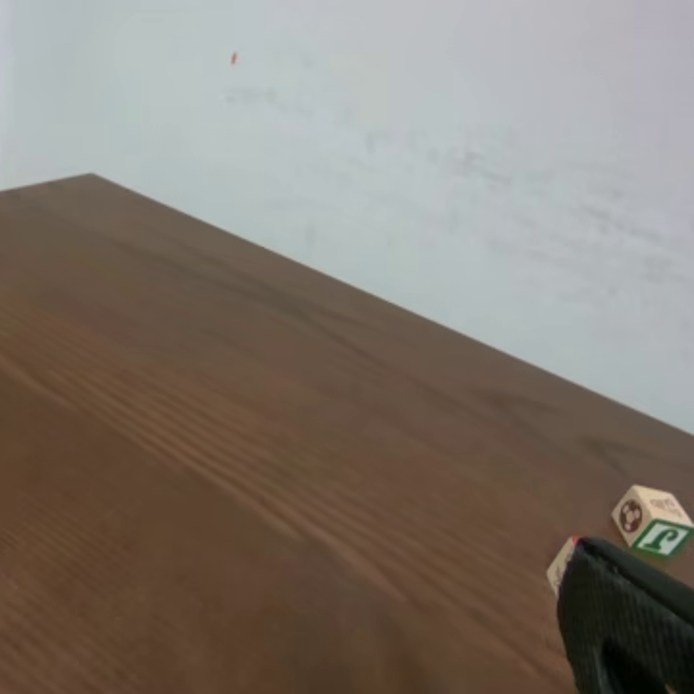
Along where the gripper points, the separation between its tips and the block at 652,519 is 229 millimetres.
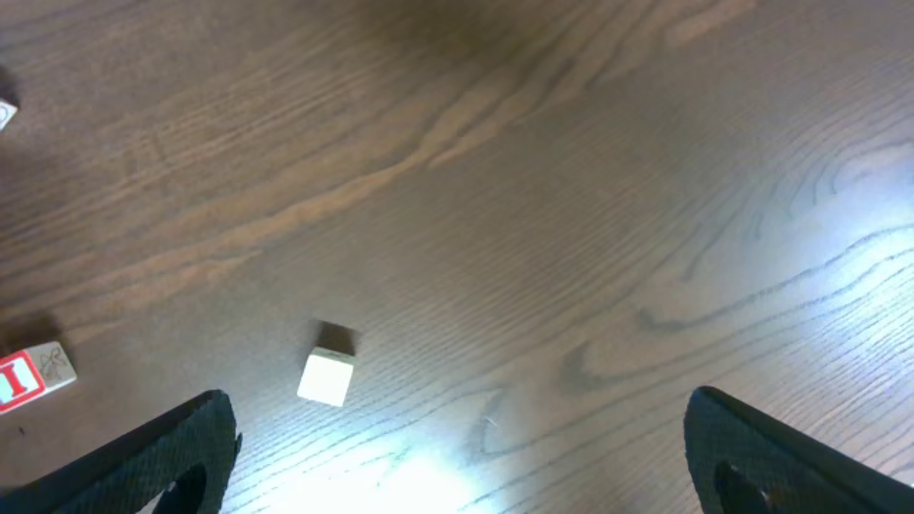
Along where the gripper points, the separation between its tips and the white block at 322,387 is 175 millimetres.
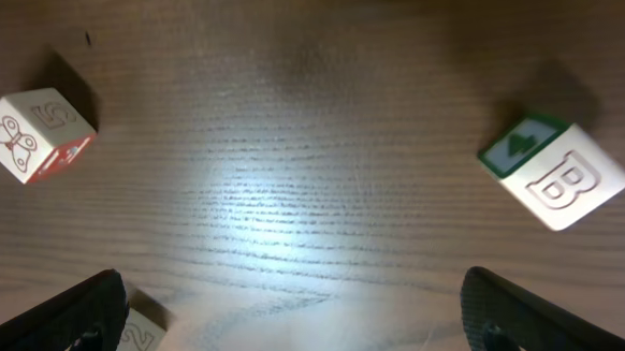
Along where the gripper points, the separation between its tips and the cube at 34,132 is 72 millimetres.
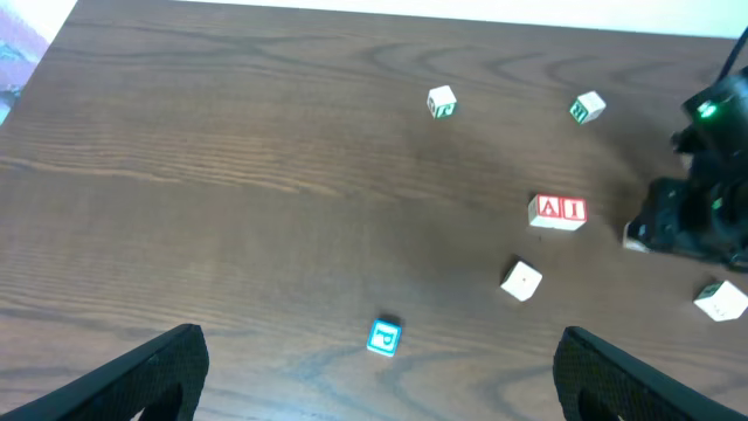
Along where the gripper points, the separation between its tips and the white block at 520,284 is 277 millimetres.
